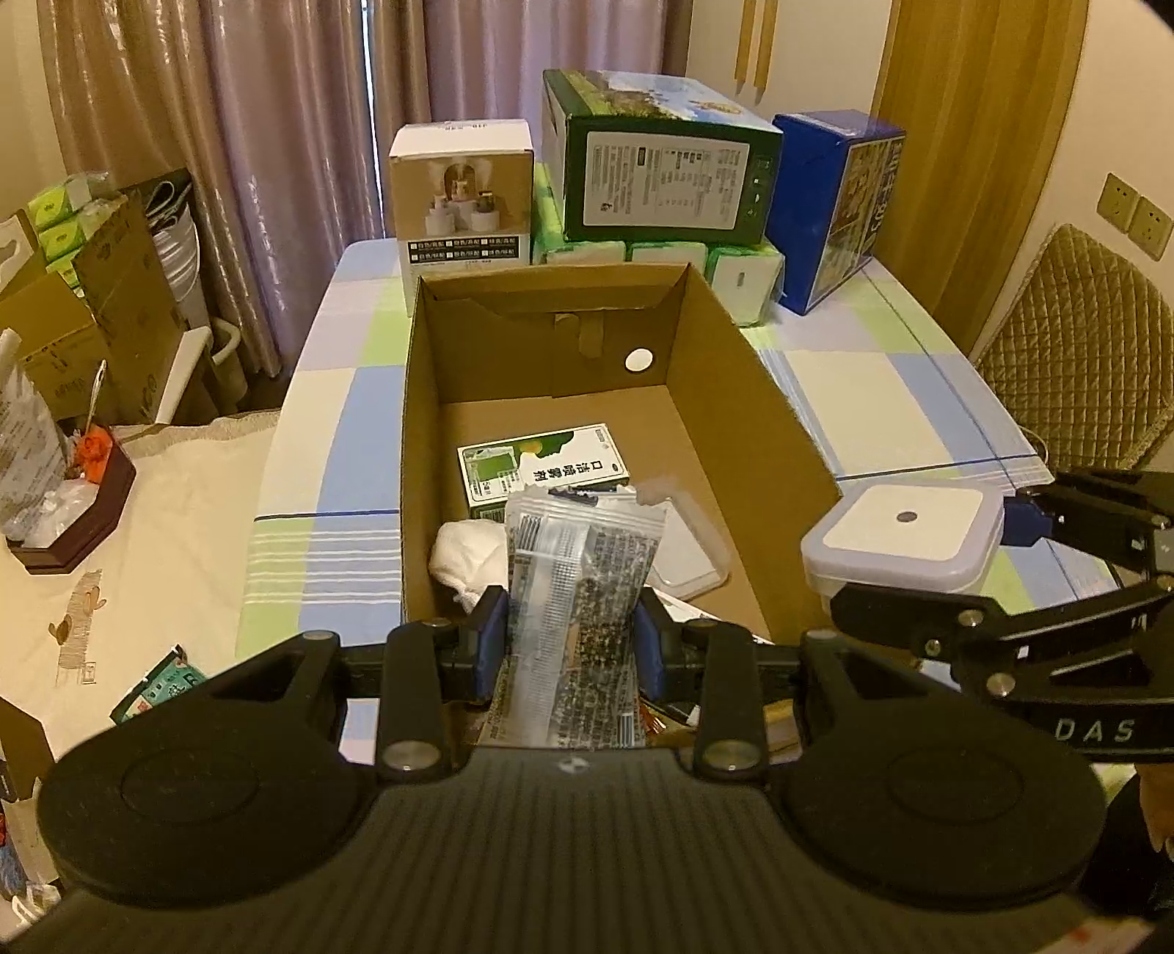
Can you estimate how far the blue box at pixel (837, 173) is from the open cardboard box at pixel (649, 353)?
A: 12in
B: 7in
A
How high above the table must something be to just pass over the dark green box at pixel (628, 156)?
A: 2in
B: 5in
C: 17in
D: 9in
D
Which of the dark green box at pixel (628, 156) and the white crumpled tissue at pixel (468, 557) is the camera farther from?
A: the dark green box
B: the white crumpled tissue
A
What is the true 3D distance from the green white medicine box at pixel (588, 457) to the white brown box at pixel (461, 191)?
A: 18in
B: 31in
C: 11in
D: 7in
C
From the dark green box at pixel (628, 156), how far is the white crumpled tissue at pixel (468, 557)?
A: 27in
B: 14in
B
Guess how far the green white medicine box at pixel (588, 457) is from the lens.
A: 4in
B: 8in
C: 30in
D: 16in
D
